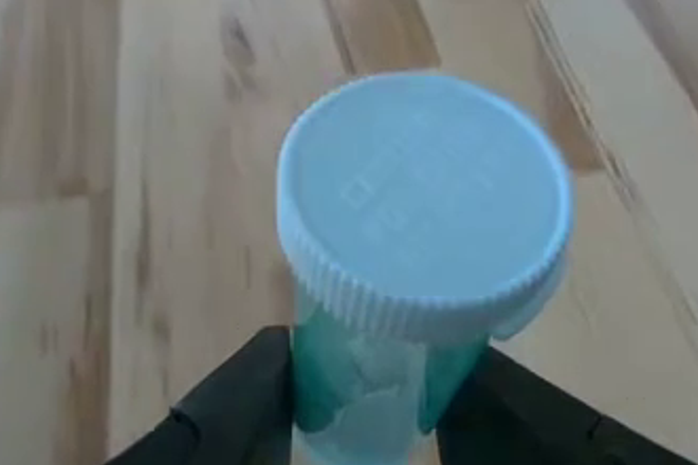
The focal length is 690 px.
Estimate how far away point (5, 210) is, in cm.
25.3
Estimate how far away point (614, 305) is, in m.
0.22
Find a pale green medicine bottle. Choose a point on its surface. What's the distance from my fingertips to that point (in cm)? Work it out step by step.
Where the fingertips would meet: at (375, 362), depth ~ 11.0 cm
Pale green medicine bottle: at (426, 193), depth ~ 6.4 cm
Ahead = object depth - fingertip depth = 6.4 - 11.0 = -4.6 cm
Right of the fingertips ~ 0.1 cm
Down from the fingertips ~ -2.4 cm
Distance = sqrt(ahead**2 + right**2 + down**2) = sqrt((-4.6)**2 + 0.1**2 + (-2.4)**2) = 5.2 cm
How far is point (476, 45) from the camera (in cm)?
29.0
